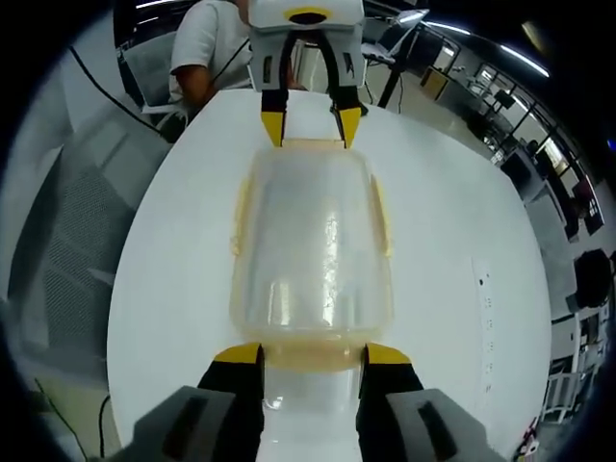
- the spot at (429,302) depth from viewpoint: 24 centimeters.
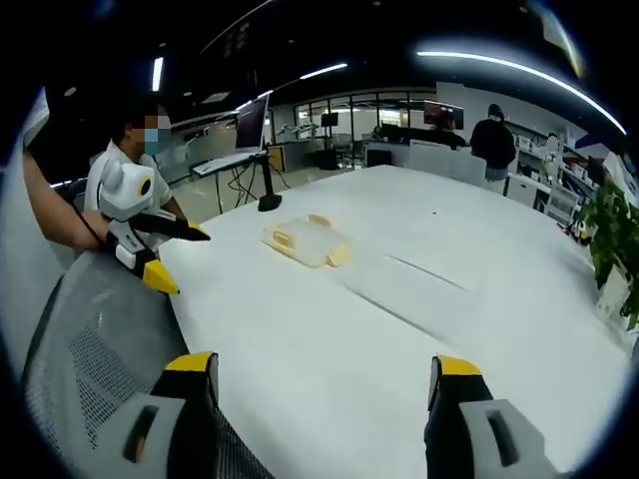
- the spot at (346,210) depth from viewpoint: 53 centimeters.
